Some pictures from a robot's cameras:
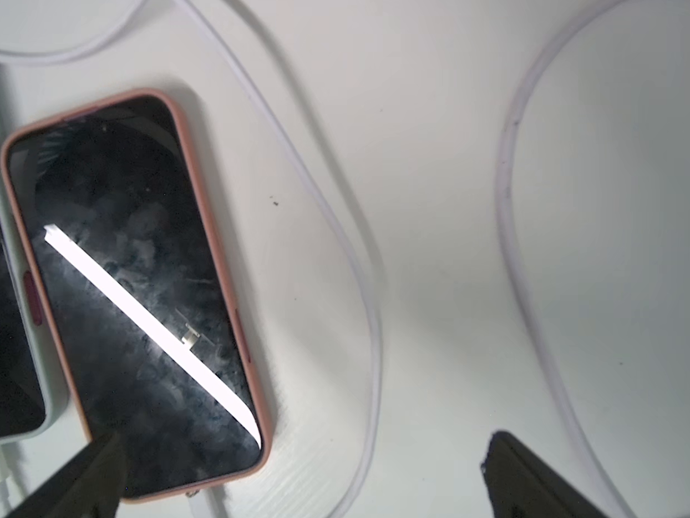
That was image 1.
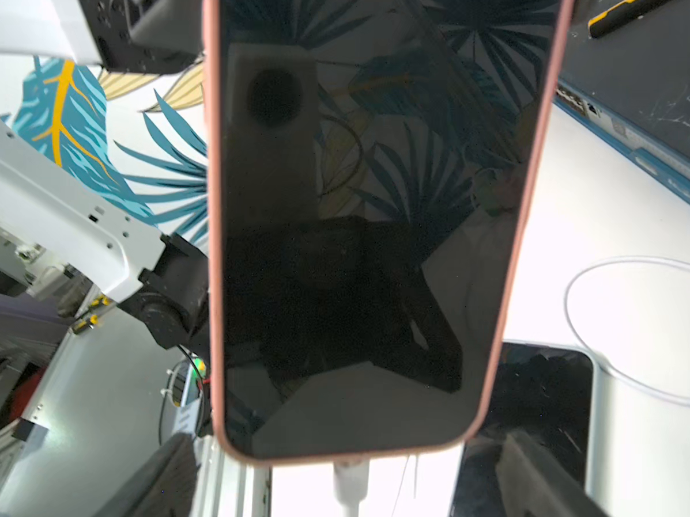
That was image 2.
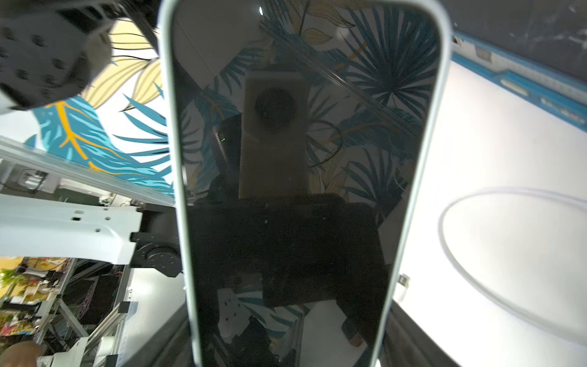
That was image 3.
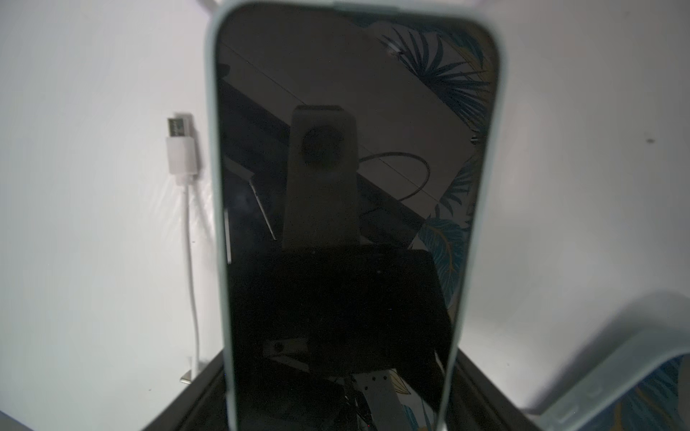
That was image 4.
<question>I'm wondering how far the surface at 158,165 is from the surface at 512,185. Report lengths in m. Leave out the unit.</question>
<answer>0.145</answer>
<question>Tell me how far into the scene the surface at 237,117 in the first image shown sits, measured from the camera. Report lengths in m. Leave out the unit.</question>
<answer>0.147</answer>
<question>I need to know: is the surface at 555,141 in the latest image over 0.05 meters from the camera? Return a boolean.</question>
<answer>True</answer>
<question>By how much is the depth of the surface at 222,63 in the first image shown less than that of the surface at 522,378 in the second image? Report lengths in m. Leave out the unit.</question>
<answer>0.122</answer>
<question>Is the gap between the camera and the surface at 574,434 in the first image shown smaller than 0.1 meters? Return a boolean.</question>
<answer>False</answer>
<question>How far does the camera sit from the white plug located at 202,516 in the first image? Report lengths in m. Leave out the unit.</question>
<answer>0.159</answer>
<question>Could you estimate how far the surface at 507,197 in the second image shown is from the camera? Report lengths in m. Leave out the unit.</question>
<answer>0.087</answer>
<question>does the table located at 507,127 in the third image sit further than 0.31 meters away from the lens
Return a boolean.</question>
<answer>False</answer>
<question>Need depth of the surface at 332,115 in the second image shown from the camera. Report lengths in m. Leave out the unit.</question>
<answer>0.076</answer>
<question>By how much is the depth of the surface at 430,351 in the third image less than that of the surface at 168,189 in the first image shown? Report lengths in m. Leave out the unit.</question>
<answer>0.079</answer>
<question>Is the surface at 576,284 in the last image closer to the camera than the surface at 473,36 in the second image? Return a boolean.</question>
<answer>False</answer>
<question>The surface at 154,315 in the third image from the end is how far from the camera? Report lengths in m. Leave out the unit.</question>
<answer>0.385</answer>
